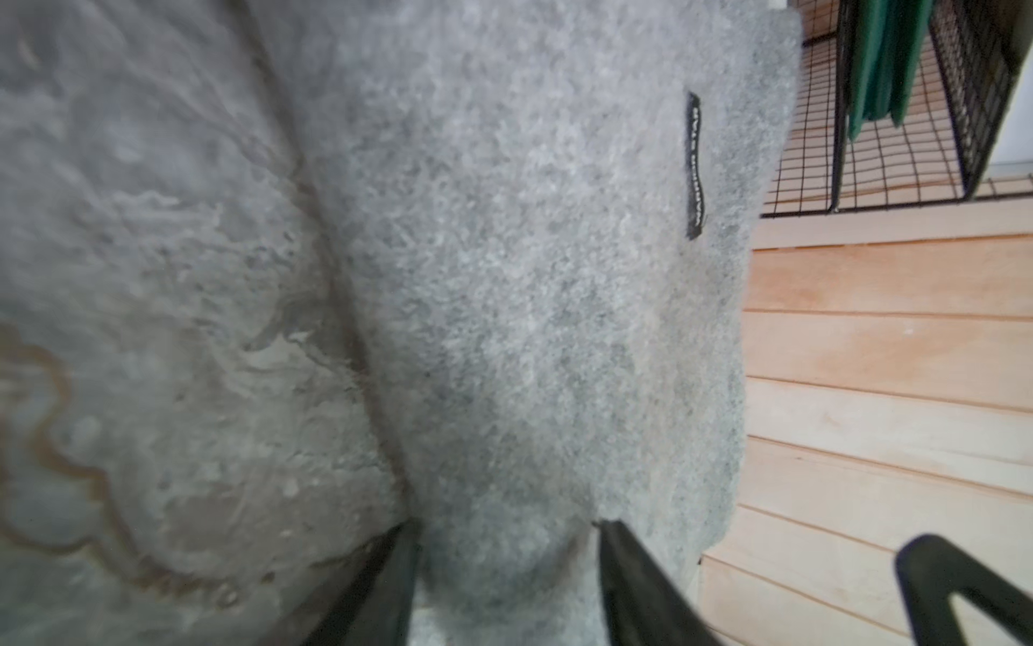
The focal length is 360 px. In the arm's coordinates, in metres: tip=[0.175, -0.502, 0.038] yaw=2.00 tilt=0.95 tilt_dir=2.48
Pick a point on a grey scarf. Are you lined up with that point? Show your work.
Grey scarf: at (531, 280)
Going straight down, the gripper lands at: (509, 533)
Error right in the image ~ -0.006 m, after correcting for the viewing angle (in raw pixels, the point is right of the landing spot)
Error up in the image ~ 0.062 m
Image right, in the arm's axes = (cos(yaw), sin(yaw)) = (cos(2.00), sin(2.00)) = (-0.416, 0.909)
Image up, in the arm's axes = (-sin(yaw), cos(yaw)) = (-0.909, -0.416)
Move = error right * image right + error up * image up = -0.006 * (-0.416, 0.909) + 0.062 * (-0.909, -0.416) = (-0.054, -0.031) m
Target = tip + move = (0.175, -0.502) + (-0.054, -0.031) = (0.121, -0.533) m
Distance to move = sqrt((-0.054)**2 + (-0.031)**2) = 0.062 m
Lined up (within 0.02 m)? 0.062 >= 0.02, so no
